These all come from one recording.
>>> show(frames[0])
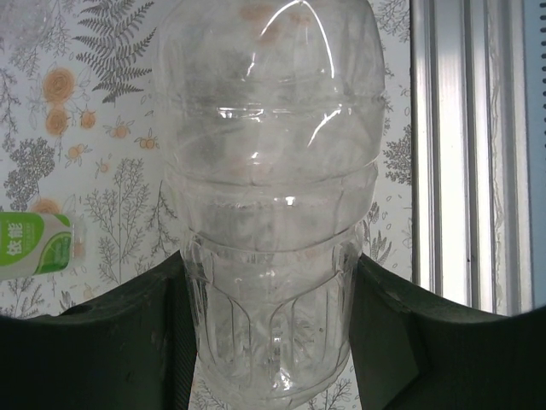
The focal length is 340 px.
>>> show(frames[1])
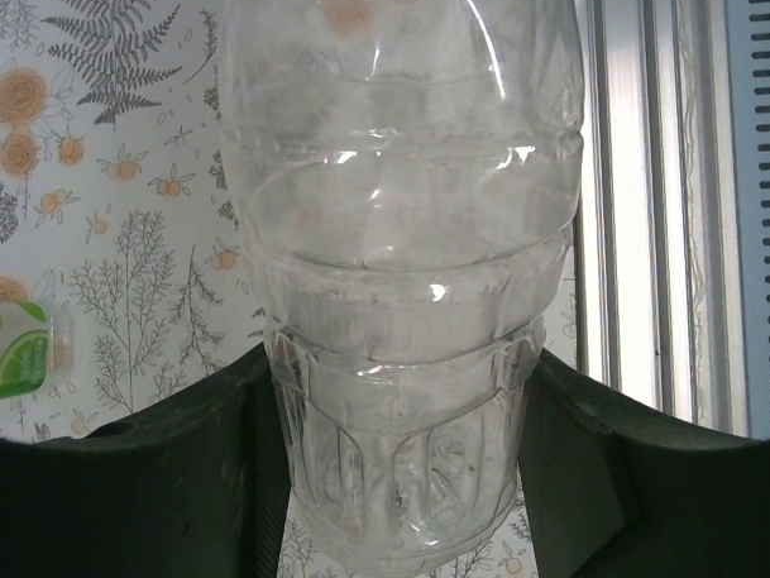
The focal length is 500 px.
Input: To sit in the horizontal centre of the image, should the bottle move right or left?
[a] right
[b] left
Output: [a]
